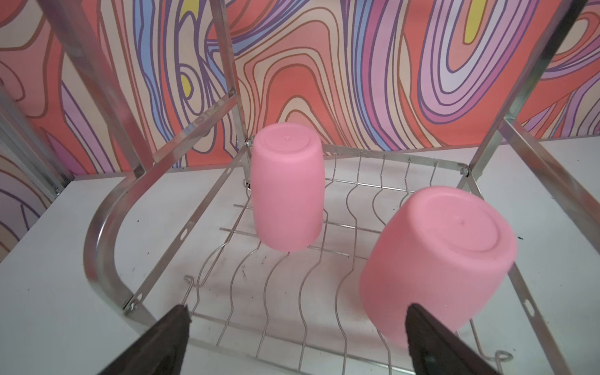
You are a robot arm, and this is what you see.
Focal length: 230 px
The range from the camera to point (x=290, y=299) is 257 mm.
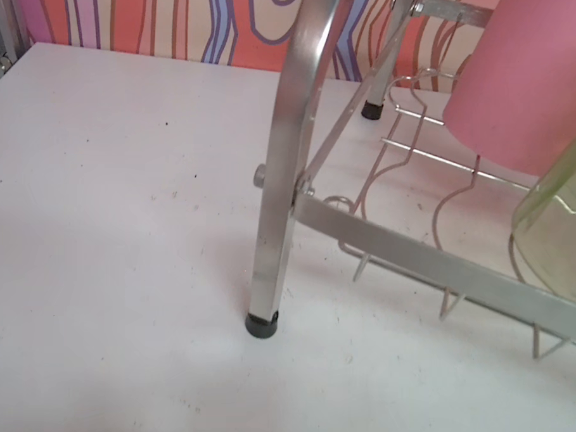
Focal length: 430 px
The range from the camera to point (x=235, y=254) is 244 mm.
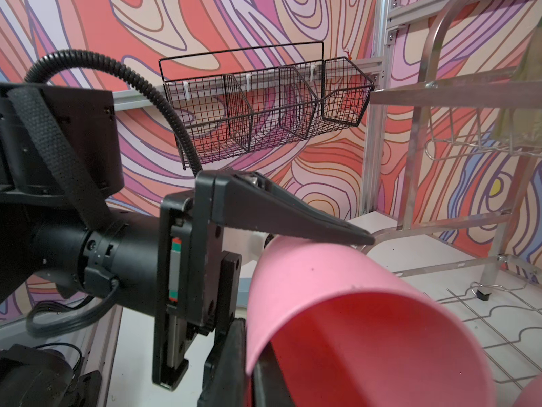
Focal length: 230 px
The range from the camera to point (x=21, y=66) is 329 mm.
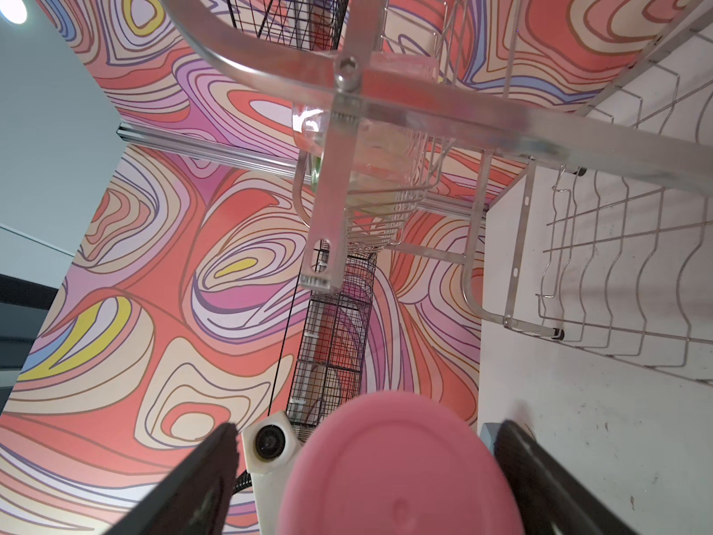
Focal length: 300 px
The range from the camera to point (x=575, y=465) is 359 mm.
